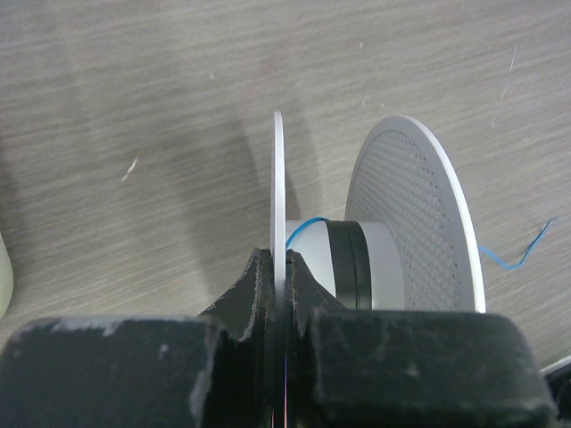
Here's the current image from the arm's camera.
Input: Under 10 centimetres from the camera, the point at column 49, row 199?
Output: no
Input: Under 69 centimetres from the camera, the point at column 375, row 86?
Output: yes
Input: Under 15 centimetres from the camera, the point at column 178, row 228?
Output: no
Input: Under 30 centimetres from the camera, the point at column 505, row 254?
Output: no
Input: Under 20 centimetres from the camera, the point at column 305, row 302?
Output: yes
